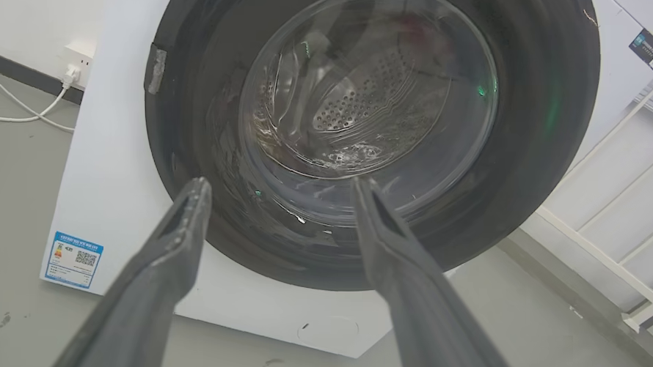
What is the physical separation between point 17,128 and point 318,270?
84.1 cm

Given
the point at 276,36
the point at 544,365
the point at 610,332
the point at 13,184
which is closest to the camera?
the point at 276,36

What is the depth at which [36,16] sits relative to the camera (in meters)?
0.848

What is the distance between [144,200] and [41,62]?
80.0cm

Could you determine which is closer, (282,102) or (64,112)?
(282,102)

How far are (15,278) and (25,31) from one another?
72.3 centimetres

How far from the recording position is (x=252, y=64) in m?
0.394

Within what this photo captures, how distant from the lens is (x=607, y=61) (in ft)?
1.503

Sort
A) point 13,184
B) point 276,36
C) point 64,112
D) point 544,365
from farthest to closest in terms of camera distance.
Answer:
1. point 544,365
2. point 64,112
3. point 13,184
4. point 276,36

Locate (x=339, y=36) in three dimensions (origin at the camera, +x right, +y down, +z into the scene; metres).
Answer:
(0.016, -0.176, 0.425)

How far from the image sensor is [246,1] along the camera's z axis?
0.336 m

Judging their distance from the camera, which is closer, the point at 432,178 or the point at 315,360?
the point at 432,178

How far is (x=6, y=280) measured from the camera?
538mm

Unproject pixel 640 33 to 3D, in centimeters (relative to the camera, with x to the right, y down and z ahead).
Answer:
(38.0, -18.3, 44.7)

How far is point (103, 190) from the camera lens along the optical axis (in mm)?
460

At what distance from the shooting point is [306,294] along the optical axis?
0.637 meters

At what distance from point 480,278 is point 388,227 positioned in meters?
1.511

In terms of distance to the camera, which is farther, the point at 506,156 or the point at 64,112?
the point at 64,112

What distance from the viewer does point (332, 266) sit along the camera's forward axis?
0.537 meters

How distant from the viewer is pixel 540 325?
4.521 feet

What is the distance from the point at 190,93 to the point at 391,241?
35.6 cm

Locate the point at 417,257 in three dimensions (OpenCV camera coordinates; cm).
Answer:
(1.8, 1.5, 7.6)

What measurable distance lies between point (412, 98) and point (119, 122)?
1.235 ft
